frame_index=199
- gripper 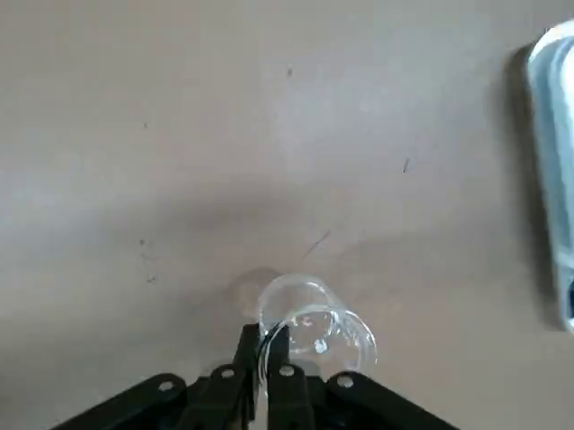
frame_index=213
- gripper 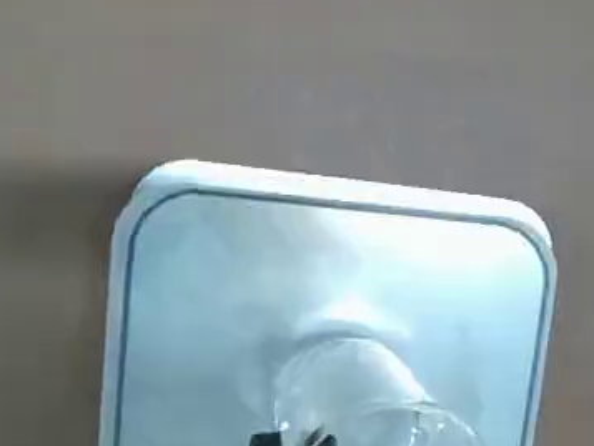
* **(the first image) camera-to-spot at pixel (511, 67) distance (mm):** 227
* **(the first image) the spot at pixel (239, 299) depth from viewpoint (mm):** 256
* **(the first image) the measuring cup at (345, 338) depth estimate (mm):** 233
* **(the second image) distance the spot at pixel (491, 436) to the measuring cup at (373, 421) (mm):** 45
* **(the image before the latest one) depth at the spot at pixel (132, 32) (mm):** 229
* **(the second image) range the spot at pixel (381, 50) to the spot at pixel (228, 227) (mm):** 85
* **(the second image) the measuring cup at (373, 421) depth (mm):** 196
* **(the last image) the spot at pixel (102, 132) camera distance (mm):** 227
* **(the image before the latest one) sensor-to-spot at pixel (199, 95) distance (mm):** 235
